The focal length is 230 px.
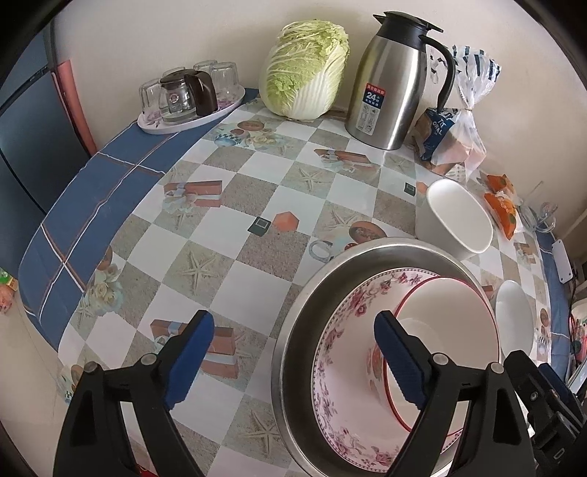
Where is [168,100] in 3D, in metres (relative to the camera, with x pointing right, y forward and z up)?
(-0.254, 0.333, 0.312)

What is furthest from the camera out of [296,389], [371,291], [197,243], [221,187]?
[221,187]

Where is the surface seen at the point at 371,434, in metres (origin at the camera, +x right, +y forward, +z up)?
(0.065, 0.131, -0.150)

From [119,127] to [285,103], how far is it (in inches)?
37.08

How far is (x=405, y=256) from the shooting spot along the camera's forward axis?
188 millimetres

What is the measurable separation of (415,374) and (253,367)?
15.9cm

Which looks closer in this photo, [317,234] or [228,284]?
[228,284]

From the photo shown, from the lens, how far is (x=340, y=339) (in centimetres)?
16.7

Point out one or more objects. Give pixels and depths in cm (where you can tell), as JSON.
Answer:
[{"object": "round white bowl", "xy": [514, 323]}, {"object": "table", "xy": [228, 205], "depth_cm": 27.7}, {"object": "square white bowl", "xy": [455, 219], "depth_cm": 27.1}, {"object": "steel basin", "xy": [297, 330], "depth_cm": 15.1}, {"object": "glass tray", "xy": [181, 127]}, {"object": "floral plate", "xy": [330, 352], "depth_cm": 15.8}]

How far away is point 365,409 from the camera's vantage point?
146 millimetres

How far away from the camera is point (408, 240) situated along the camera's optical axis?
0.630 feet

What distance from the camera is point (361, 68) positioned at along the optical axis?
0.278m

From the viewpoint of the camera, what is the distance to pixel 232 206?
27.7 centimetres

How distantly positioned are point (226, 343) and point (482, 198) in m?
0.524

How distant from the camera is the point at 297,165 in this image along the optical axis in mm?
322

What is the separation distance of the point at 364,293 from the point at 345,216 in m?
0.133

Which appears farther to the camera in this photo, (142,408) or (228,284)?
(228,284)

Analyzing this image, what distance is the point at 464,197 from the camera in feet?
0.810
